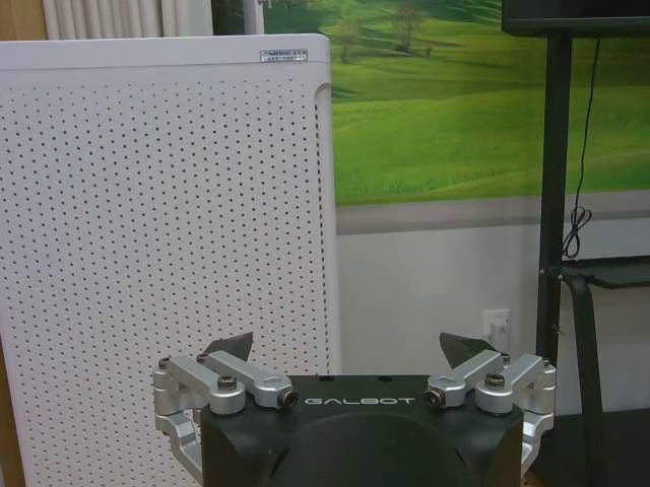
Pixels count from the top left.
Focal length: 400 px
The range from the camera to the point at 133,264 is 63.1 cm.
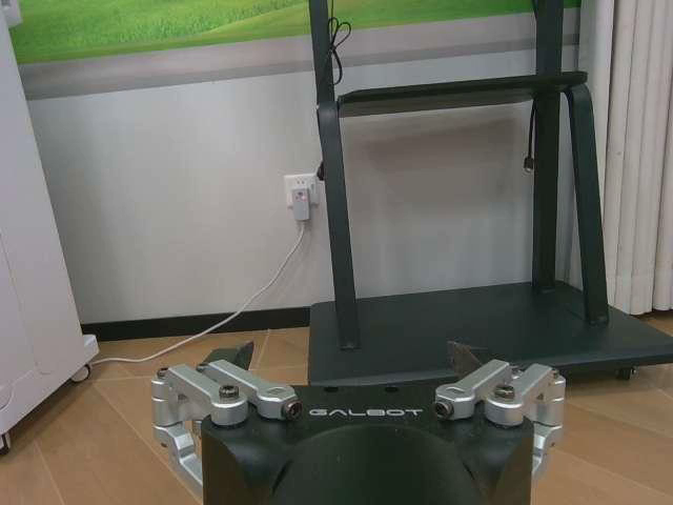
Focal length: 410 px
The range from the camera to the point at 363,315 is 102.4 cm.
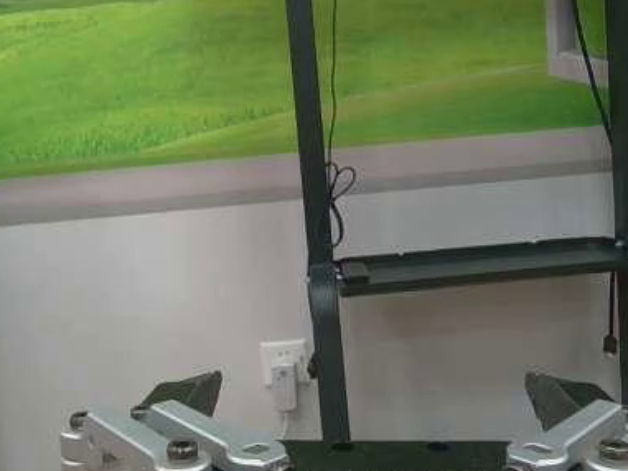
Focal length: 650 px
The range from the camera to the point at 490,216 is 116.4 cm.
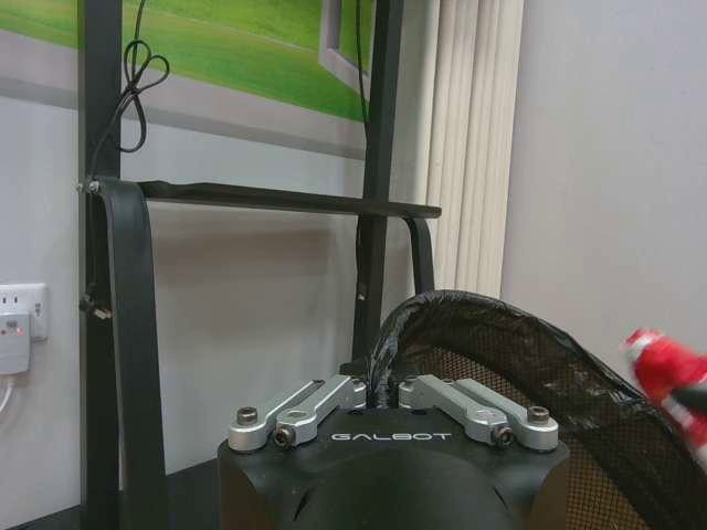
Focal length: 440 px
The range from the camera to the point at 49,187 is 62.9 cm.
